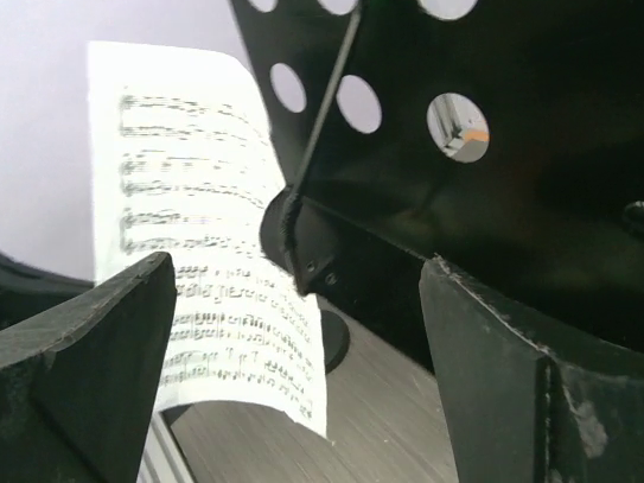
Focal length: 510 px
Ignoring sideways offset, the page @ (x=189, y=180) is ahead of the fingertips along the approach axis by 167 mm.
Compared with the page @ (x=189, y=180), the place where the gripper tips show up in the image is lower.
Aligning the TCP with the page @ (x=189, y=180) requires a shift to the left.
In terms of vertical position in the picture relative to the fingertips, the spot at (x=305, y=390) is further down.
